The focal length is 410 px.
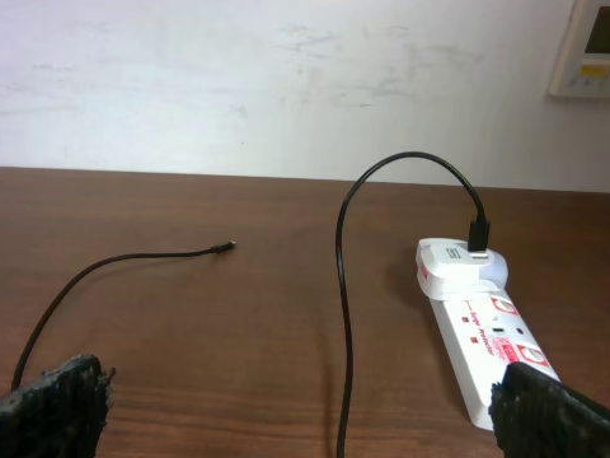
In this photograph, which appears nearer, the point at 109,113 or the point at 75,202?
the point at 75,202

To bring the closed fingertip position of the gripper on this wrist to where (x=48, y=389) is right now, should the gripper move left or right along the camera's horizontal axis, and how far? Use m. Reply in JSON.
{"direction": "left", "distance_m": 0.047}

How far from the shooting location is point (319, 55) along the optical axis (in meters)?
0.537

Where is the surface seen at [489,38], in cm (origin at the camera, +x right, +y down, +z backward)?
(23.7, -24.3, -52.4)

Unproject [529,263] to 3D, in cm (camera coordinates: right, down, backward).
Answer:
(24.6, 3.8, -45.0)

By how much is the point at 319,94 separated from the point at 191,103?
0.178 meters

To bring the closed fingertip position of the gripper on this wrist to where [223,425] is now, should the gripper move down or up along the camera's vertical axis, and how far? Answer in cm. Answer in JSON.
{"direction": "down", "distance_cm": 9.4}

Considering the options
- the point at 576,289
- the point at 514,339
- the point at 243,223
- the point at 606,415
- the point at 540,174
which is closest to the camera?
the point at 606,415

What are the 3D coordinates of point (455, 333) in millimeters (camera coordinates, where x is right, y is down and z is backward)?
(115, 80, -314)

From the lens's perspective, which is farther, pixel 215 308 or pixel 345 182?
pixel 345 182

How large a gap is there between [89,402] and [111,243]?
0.400 metres

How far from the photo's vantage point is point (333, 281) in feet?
1.337

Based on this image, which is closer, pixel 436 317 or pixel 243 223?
pixel 436 317

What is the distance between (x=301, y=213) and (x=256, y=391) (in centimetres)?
27.3

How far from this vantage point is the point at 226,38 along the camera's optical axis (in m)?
0.530

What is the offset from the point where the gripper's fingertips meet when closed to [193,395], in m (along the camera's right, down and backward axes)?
(-0.078, 0.082, -0.193)

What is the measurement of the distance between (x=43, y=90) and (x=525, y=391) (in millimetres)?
668

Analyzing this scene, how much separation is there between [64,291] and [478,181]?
55.8cm

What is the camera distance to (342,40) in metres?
0.528

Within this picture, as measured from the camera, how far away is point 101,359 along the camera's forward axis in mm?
312

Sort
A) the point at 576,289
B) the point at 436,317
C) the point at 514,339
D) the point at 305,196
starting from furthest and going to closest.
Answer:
the point at 305,196 → the point at 576,289 → the point at 436,317 → the point at 514,339

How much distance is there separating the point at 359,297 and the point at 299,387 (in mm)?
118

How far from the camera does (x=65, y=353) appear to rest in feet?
1.034

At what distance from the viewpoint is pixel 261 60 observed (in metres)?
0.542

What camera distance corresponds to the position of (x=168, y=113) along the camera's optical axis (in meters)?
0.579

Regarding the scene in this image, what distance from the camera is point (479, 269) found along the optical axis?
1.109ft

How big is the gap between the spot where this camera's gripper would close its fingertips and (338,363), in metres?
0.235
